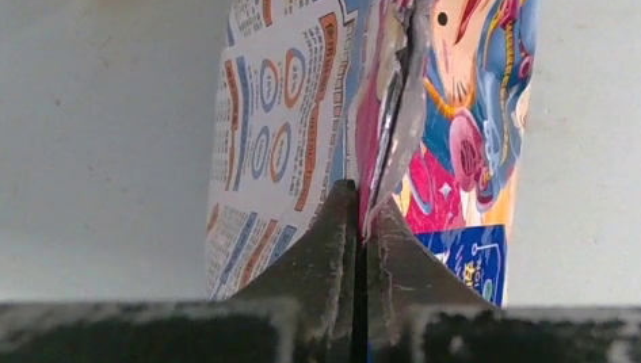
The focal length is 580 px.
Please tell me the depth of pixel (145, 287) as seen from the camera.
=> About 44.7 cm.
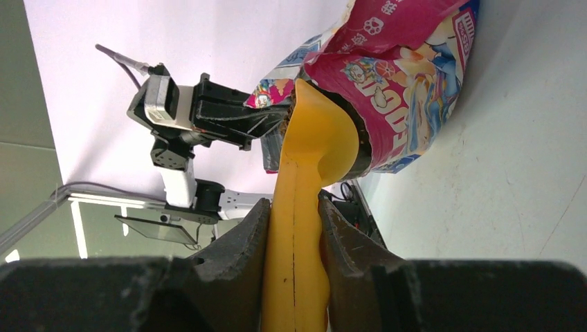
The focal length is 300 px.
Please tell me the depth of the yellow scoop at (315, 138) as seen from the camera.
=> About 16.5 cm.
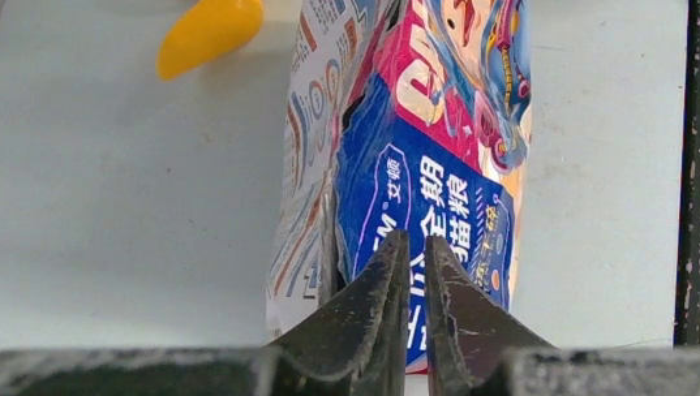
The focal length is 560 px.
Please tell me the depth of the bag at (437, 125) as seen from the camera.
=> About 23.9 cm.
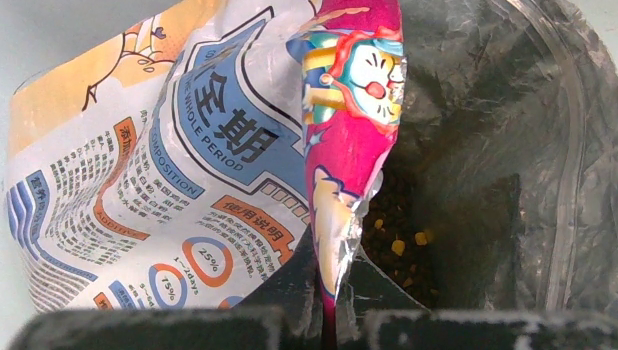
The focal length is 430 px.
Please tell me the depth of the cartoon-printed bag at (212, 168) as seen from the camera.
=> About 15.3 cm.
